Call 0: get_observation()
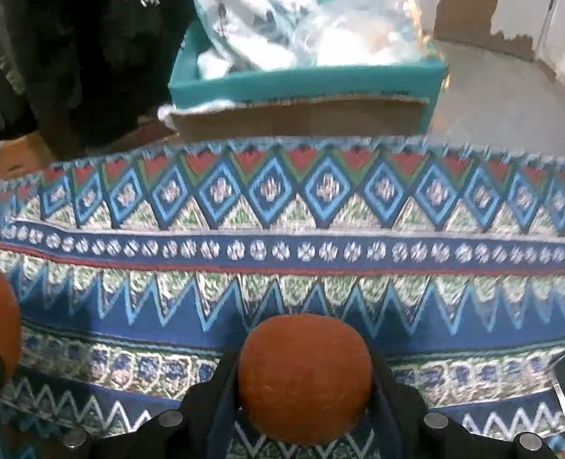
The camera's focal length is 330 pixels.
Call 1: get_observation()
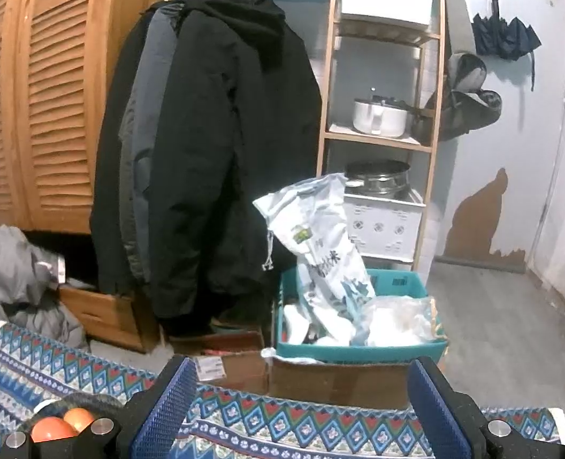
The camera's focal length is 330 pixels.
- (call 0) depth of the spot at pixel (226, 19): 38.8 cm
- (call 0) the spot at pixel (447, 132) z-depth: 82.8 cm
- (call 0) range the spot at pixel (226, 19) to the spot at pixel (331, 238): 37.2 cm
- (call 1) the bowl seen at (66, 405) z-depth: 36.1 cm
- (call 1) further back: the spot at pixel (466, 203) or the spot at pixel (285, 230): the spot at pixel (466, 203)
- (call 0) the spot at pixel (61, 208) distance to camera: 21.9 cm
